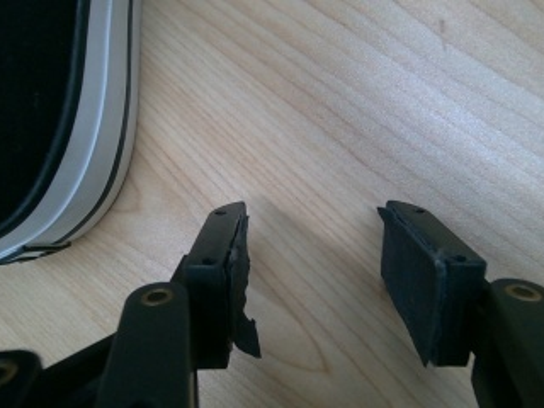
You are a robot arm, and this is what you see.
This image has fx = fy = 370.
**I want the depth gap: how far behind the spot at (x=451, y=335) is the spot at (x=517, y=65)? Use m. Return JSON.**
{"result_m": 0.038}

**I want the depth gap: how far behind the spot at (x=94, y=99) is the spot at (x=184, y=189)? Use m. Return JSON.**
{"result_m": 0.024}

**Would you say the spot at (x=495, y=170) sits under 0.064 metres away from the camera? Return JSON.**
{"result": false}

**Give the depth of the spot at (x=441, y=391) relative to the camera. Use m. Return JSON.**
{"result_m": 0.105}

